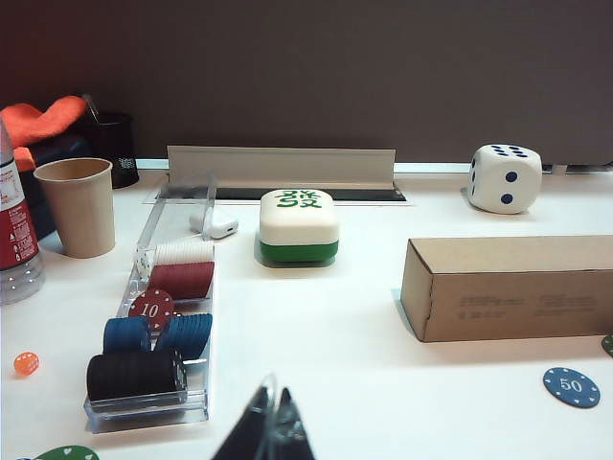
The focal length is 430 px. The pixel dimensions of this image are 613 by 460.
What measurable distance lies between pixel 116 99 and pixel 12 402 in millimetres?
506

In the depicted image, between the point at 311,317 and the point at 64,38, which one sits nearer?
the point at 311,317

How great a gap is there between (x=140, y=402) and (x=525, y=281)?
0.981 ft

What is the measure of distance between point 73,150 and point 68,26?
212 mm

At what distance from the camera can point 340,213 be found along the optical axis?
0.611 metres

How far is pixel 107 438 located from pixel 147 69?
55.0 cm

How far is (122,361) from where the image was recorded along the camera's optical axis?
0.283m

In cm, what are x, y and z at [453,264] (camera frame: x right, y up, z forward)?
(11.4, -2.7, 35.6)

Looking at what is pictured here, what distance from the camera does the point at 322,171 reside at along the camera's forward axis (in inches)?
28.12

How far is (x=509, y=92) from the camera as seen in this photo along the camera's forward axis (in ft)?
2.329

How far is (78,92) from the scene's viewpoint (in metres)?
0.669

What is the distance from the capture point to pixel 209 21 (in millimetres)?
634

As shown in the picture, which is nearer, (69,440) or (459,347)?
(69,440)

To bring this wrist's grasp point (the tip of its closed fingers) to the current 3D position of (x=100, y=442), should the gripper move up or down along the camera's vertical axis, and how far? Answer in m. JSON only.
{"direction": "down", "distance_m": 0.095}

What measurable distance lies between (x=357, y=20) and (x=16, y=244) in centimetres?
52.8

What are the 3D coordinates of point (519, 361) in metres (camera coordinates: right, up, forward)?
(0.165, -0.105, 0.351)

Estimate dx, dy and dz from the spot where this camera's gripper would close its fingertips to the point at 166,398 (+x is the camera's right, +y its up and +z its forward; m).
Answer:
(-0.086, -0.069, 0.186)

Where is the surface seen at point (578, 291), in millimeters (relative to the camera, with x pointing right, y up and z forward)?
(219, -50, 363)

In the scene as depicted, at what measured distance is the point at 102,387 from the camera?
10.73 inches

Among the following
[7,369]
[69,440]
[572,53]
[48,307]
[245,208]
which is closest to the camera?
[69,440]

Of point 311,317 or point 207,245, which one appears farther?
point 207,245

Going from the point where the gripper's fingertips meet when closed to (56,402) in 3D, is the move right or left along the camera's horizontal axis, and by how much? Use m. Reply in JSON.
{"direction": "left", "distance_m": 0.169}

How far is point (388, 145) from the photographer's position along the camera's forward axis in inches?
29.15

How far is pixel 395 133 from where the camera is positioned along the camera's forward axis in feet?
2.397

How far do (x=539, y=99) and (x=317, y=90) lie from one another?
1.202 ft

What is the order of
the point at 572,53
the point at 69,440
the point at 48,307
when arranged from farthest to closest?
1. the point at 572,53
2. the point at 48,307
3. the point at 69,440

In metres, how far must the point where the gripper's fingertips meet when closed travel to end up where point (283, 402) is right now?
0.227
